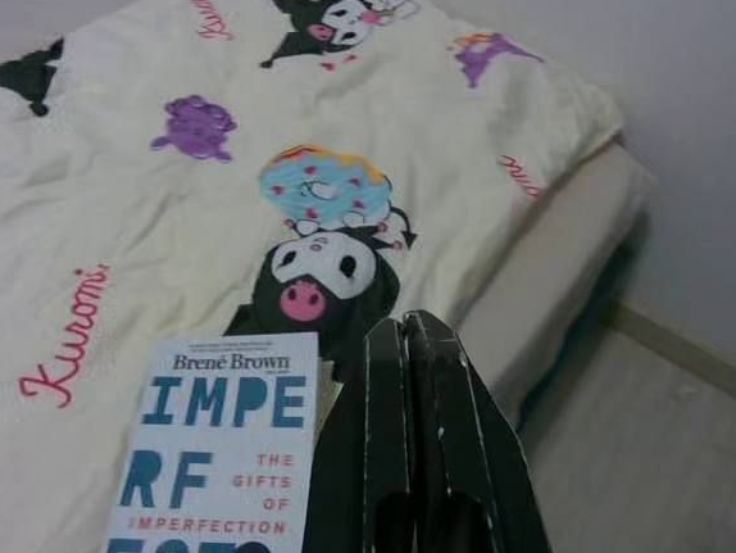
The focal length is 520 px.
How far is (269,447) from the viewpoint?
384mm

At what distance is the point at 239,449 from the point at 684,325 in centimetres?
81.9

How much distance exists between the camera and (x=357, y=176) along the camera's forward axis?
0.574 m

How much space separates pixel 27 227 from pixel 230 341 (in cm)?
25.8

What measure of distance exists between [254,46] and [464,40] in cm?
28.9

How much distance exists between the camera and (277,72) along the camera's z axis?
27.01 inches

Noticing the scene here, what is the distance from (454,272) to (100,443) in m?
0.336

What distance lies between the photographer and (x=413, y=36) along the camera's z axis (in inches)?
29.02

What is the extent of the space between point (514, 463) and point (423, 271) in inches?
17.47

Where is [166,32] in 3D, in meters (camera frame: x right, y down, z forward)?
(-0.276, -0.334, 0.722)

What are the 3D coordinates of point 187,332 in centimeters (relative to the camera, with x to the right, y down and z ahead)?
(-15.7, 5.0, 46.1)

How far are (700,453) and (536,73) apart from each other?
2.192 feet

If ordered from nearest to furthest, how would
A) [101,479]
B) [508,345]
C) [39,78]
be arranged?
[101,479] < [508,345] < [39,78]

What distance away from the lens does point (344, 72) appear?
691 millimetres

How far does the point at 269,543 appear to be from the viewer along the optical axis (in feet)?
1.136

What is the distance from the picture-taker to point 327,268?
1.631 ft

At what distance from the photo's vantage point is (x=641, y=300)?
0.922 m

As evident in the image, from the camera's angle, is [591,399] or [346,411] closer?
[346,411]

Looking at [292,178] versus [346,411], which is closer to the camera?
[346,411]

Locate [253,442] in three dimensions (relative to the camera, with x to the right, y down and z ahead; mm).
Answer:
(-84, 122, 387)

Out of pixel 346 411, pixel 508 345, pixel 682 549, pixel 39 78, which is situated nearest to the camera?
pixel 346 411

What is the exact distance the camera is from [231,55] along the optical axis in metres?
0.707

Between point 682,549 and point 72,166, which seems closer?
point 72,166
